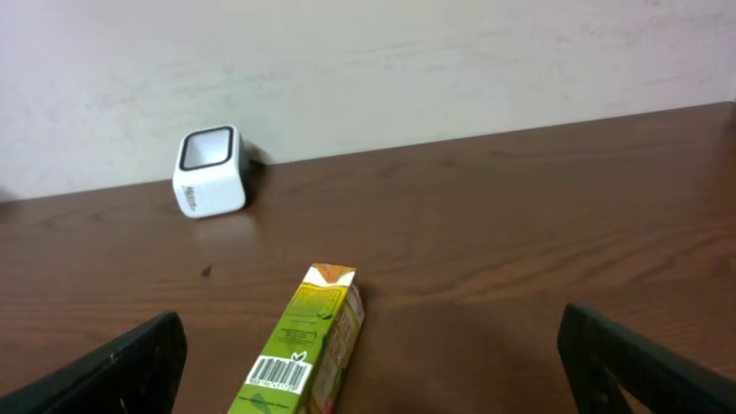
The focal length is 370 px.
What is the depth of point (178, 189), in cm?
48.3
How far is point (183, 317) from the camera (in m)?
0.351
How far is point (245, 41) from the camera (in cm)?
53.4
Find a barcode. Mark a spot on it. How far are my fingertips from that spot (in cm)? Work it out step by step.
Where the fingertips would meet: at (363, 342), depth ≈ 9.5 cm
Barcode: at (277, 373), depth ≈ 21.8 cm
Forward = object depth - fingertip depth = 21.8 - 9.5 = 12.3 cm
Right of the fingertips ≈ -5.1 cm
Down from the fingertips ≈ 6.3 cm
Distance = √(forward² + right² + down²) = √(12.3² + (-5.1)² + 6.3²) = 14.7 cm
